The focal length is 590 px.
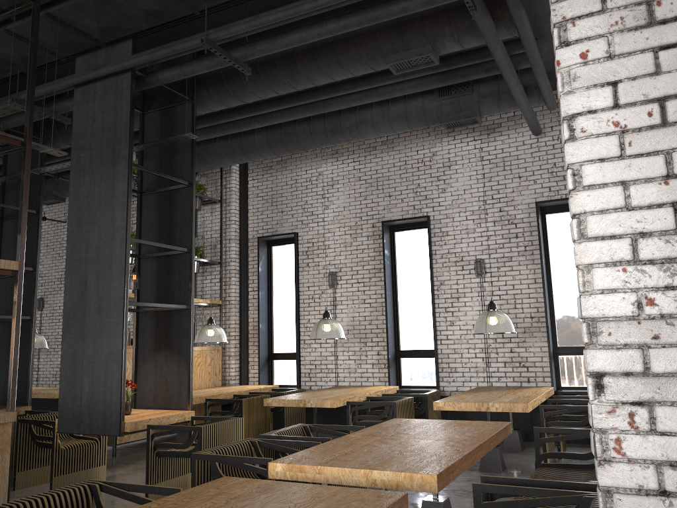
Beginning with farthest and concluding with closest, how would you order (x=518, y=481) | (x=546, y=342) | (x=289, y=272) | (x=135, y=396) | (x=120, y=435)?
(x=289, y=272) > (x=546, y=342) > (x=135, y=396) > (x=120, y=435) > (x=518, y=481)

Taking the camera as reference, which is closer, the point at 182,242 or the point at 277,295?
the point at 182,242

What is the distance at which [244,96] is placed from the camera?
6.89 m

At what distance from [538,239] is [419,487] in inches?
240

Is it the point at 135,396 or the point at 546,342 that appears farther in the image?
the point at 546,342

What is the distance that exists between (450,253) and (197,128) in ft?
13.8

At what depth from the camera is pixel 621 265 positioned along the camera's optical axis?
1.50 metres

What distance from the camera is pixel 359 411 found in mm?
9273

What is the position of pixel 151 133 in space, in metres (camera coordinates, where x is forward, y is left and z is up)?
(7.11, 2.27, 1.31)

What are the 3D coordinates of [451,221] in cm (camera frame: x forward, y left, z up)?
(907, -175, 31)

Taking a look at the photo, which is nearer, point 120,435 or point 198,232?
point 120,435

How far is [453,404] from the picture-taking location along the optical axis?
247 inches

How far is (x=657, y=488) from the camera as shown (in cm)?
139

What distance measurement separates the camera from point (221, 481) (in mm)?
2917

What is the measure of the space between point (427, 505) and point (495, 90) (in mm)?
5037

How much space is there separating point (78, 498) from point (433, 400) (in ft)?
18.6

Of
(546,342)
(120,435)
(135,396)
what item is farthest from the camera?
(546,342)

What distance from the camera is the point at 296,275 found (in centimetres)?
1011

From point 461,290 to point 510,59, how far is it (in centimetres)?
372

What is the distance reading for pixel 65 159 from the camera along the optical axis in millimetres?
9936

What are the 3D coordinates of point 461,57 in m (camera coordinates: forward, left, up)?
(6.69, -1.41, 2.10)

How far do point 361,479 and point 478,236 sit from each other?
6235 mm

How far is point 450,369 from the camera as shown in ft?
28.7
